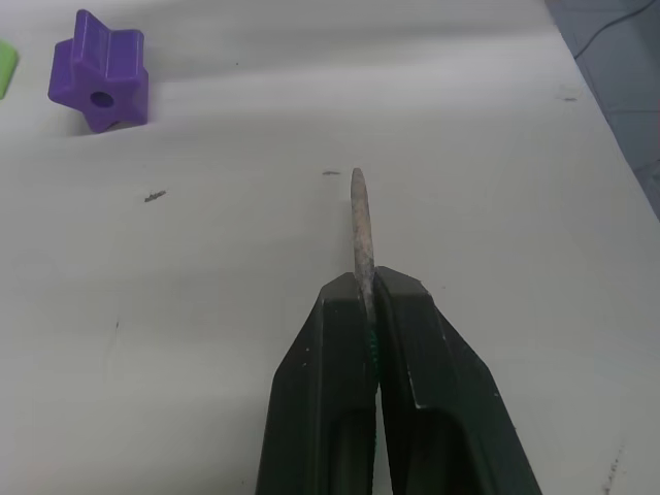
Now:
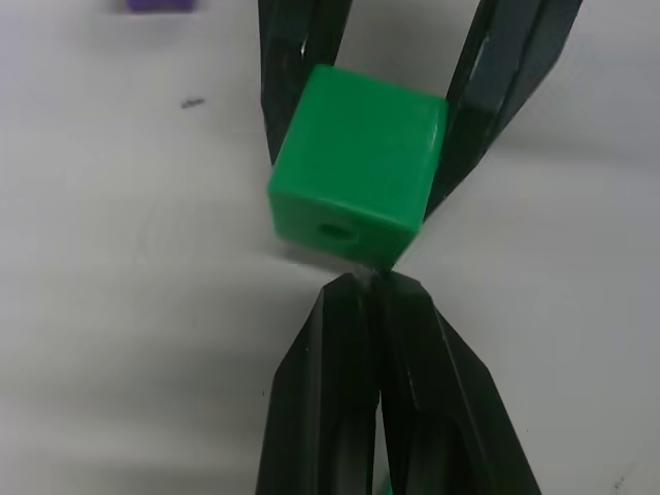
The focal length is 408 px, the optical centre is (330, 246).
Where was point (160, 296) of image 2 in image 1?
[152, 346]
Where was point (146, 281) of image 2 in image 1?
[138, 334]
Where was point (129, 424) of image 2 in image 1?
[131, 478]
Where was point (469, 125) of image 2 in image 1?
moved
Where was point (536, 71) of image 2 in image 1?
moved
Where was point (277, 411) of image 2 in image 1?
on the gripper
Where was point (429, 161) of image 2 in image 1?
moved
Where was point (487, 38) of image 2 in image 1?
moved
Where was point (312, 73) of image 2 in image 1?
moved
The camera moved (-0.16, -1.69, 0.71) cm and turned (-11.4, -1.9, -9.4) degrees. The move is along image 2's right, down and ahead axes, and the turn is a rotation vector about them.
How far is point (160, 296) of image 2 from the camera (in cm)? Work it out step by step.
Same point in image 1: (152, 346)
Lens distortion: small
Corrected for the turn = (152, 346) rotated by (11.4, 1.9, 9.4) degrees = (165, 234)
Shift in y = 234 - 296 = -62 px
Pixels from centre = 234 - 246 = -12 px
Depth = (focal length * move down - pixels from centre * move ahead) / shift = (408 * (-1.69) - (-12) * 0.71) / (-62) = (-689.52 - (-8.52)) / (-62) = -681 / (-62) = 11.0 cm
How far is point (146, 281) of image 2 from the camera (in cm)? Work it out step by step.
Same point in image 1: (138, 334)
Lens distortion: small
Corrected for the turn = (138, 334) rotated by (11.4, 1.9, 9.4) degrees = (152, 221)
Shift in y = 221 - 281 = -60 px
Pixels from centre = 221 - 246 = -25 px
Depth = (focal length * move down - pixels from centre * move ahead) / shift = (408 * (-1.69) - (-25) * 0.71) / (-60) = (-689.52 - (-17.75)) / (-60) = -671.77 / (-60) = 11.2 cm
